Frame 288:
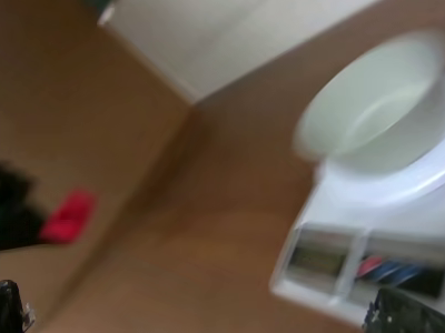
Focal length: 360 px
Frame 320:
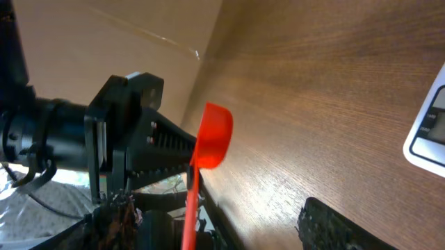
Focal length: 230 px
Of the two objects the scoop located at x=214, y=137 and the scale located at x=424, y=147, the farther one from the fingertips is the scale.
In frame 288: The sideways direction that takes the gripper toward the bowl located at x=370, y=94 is right.
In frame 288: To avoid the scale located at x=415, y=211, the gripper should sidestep left.
